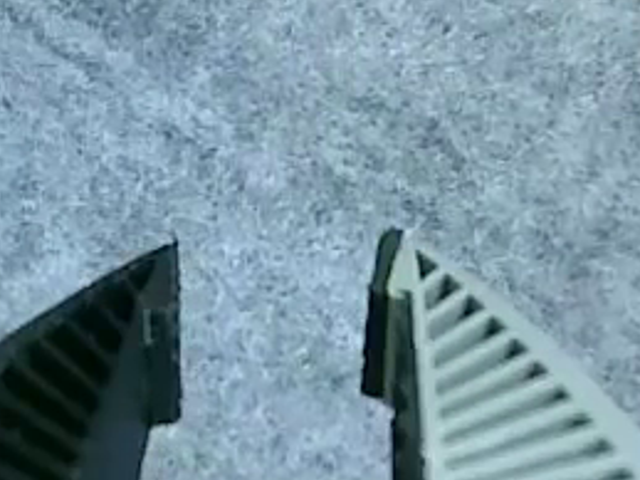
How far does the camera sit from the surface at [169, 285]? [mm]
122 millimetres

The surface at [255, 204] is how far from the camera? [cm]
16.0 centimetres

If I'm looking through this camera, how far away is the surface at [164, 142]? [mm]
157 millimetres

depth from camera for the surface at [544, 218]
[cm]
16.8 centimetres

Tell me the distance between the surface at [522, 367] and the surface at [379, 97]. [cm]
6.6 centimetres

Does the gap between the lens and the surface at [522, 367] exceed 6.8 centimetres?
yes

